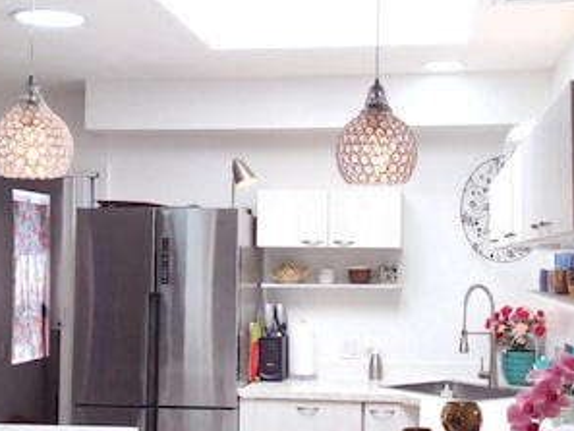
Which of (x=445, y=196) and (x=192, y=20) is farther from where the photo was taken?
(x=445, y=196)

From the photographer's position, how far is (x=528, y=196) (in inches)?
105

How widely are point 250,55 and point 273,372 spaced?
69.6 inches

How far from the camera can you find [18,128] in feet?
7.65

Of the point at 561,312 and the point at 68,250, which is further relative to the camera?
the point at 68,250

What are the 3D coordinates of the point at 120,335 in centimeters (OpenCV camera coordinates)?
(-89, 65, 432)

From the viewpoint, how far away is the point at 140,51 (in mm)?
4139

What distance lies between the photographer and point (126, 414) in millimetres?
4282

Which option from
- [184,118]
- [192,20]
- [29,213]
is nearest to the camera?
[192,20]

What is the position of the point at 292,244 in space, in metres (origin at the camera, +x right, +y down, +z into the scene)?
(0.04, 0.17, 4.67)

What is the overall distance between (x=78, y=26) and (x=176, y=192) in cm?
155

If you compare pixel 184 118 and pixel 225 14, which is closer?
pixel 225 14

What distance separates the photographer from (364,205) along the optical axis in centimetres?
466

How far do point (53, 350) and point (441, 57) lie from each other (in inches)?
153

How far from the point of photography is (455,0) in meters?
3.67

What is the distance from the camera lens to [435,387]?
180 inches

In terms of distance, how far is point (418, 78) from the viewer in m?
4.54

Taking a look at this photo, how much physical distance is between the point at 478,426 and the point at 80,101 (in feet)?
13.5

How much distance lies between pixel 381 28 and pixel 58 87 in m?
2.19

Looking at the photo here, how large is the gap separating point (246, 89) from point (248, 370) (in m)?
1.61

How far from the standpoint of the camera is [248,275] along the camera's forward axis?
180 inches

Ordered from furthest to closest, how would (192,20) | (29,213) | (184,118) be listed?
(29,213) → (184,118) → (192,20)

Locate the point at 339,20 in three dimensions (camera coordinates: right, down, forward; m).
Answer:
(0.26, -0.96, 3.97)
